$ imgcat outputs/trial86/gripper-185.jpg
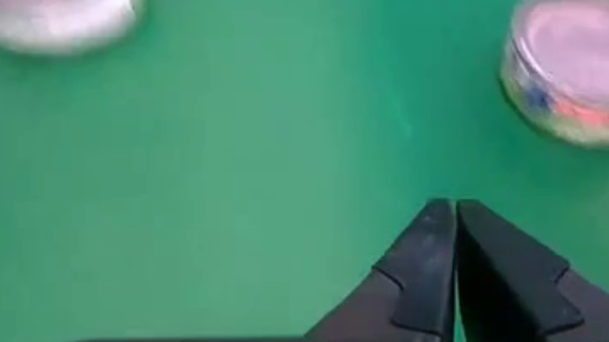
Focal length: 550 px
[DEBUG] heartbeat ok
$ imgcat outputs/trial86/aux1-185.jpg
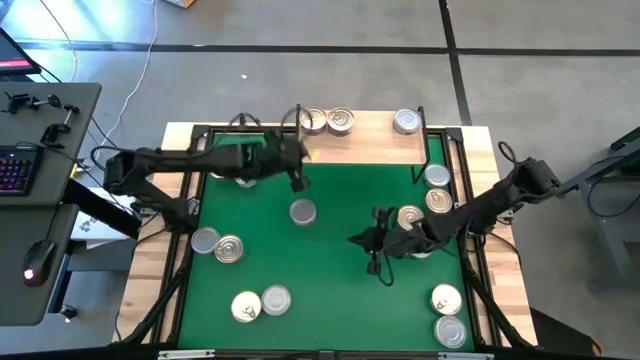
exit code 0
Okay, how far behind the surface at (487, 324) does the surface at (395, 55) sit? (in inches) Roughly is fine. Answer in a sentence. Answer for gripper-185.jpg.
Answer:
The surface at (395, 55) sits deeper in the scene than the surface at (487, 324), by 9 inches.
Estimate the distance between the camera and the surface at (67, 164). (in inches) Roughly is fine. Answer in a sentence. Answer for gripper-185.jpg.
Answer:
From where the picture was taken, the surface at (67, 164) is about 10 inches away.
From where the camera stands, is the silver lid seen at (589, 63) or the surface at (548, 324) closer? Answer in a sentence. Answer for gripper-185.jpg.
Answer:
The silver lid seen at (589, 63) and the surface at (548, 324) differ in depth, and the closer of them is the surface at (548, 324).
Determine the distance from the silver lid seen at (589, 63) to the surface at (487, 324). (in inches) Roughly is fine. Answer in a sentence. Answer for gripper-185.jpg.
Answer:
The actual distance between the silver lid seen at (589, 63) and the surface at (487, 324) is close to 9 inches.
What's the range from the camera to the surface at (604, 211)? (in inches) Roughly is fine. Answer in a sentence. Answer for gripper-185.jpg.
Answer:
The distance between the lens and the surface at (604, 211) is 9 inches.
